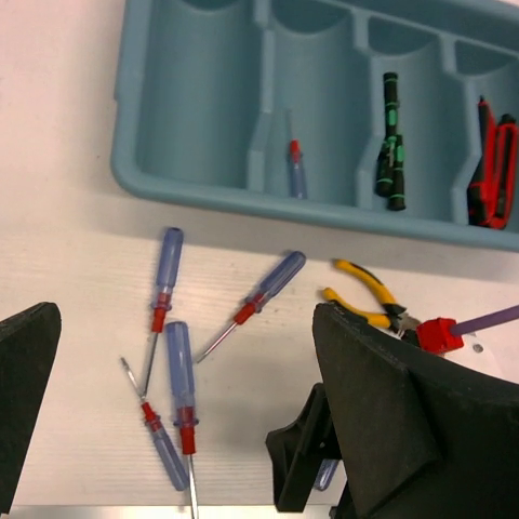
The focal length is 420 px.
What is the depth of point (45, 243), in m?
0.395
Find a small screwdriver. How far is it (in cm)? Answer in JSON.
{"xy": [289, 267], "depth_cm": 43.5}
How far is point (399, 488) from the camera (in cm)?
8.5
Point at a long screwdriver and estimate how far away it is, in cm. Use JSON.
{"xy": [171, 251], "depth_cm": 40.7}
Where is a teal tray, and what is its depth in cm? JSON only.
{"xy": [212, 70], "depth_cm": 46.2}
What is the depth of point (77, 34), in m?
0.442
